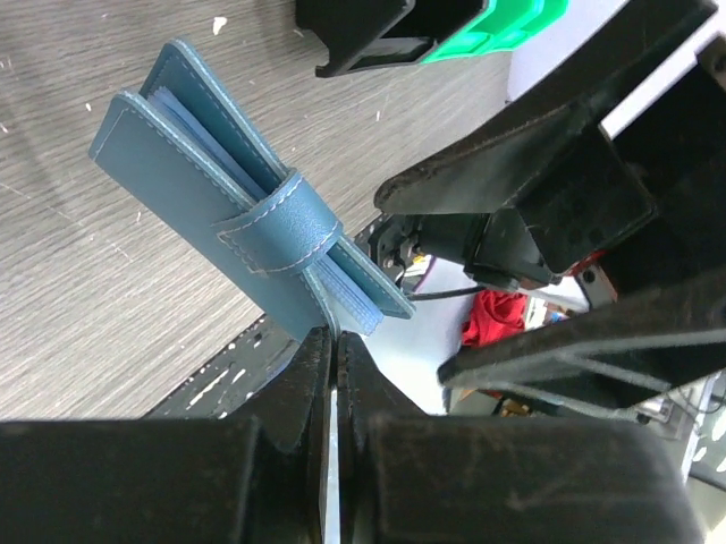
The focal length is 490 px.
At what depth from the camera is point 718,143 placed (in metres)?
0.168

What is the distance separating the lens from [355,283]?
0.146m

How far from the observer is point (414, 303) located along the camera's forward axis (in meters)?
0.626

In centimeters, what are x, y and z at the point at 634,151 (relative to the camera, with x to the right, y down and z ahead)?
(10.1, -4.5, 18.7)

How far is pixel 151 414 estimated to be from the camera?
0.286 m

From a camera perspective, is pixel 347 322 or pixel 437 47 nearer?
pixel 347 322

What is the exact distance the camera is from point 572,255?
201mm

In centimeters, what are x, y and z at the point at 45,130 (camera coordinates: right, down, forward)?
(-12.6, -5.6, 18.7)

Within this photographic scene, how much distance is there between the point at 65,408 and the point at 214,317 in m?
0.100

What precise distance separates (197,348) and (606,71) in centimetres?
25.8

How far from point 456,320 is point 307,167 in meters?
0.542

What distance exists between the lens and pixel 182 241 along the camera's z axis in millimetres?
266

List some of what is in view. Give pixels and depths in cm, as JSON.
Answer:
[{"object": "blue wallet", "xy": [200, 181], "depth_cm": 12.9}, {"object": "black bin", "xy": [368, 34], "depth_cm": 26.2}]

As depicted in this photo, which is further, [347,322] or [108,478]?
[347,322]

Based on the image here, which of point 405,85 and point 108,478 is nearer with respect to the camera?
point 108,478

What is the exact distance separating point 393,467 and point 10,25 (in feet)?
0.690

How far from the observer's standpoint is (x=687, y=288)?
0.445ft

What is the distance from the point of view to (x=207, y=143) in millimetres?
127
